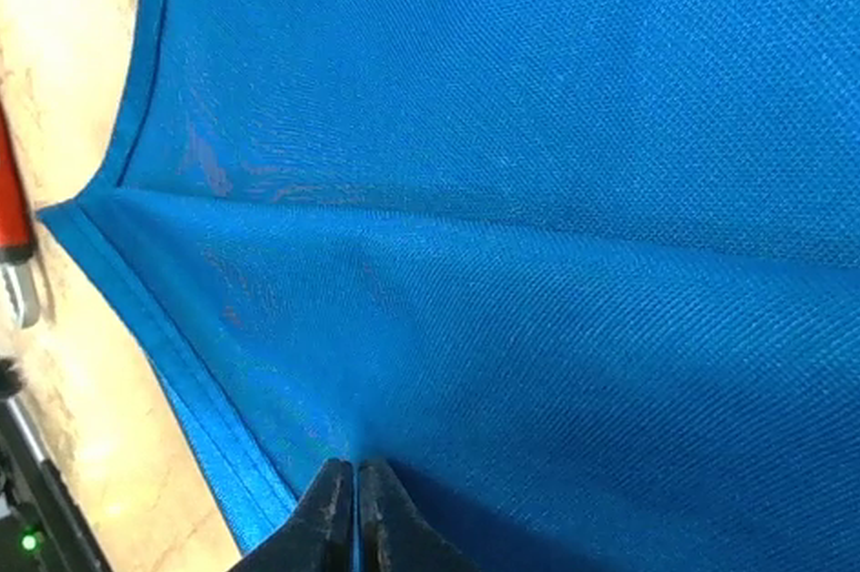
Straight-line range from the fingertips to the cloth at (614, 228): 0.073 metres.
